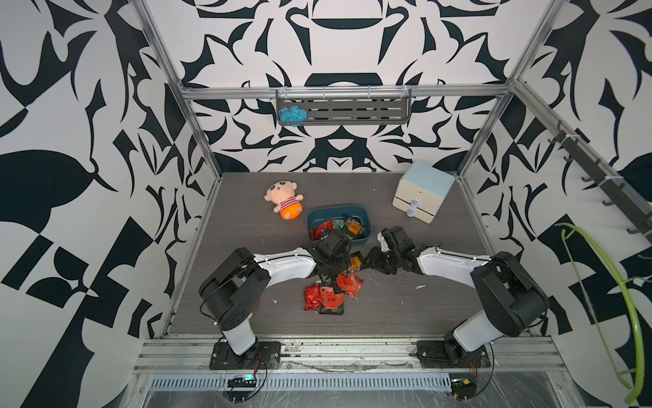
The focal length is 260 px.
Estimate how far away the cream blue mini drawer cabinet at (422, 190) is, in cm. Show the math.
Edges: (409, 213), (435, 167)
Real size ≈ 20.6 cm
Apparent size = √((435 − 409)² + (213 − 167)²) = 53 px
Depth = focal length × real size / apparent size = 260 × 20.6 / 53 = 101.1 cm
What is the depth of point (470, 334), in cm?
60.1
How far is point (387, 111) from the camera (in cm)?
102.0
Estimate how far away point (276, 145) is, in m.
1.143
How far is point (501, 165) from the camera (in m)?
0.999
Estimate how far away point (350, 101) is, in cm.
95.5
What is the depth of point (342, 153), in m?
1.186
